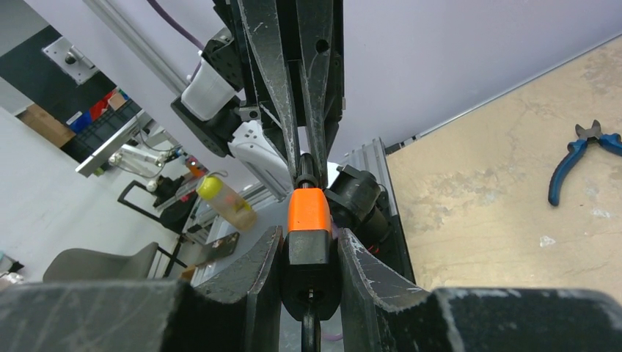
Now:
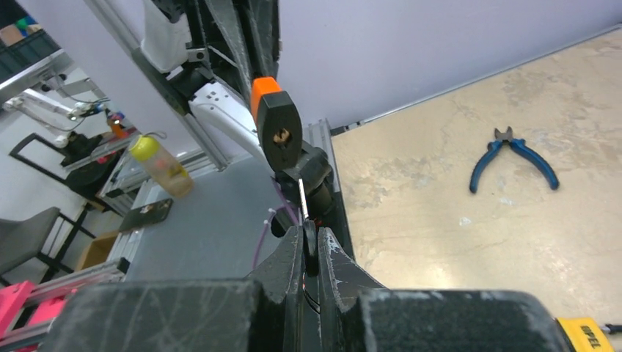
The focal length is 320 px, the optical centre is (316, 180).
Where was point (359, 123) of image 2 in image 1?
[414, 138]
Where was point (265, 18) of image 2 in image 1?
moved
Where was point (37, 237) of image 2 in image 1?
[142, 270]
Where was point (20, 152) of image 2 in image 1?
[125, 198]
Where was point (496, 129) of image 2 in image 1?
[577, 125]
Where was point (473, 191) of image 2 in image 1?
[554, 203]
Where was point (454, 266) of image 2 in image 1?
hidden
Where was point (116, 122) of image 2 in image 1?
[193, 163]
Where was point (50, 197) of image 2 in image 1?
[151, 233]
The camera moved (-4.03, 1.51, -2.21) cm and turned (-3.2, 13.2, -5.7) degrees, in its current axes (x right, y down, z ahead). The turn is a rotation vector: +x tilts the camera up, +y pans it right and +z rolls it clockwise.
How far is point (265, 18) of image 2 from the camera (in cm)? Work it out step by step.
Match in image 1: it moved, so can't triangulate
Estimated depth ≈ 21.7 cm
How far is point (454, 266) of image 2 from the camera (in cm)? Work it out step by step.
Match in image 1: hidden, so can't triangulate
Estimated depth ≈ 44.7 cm
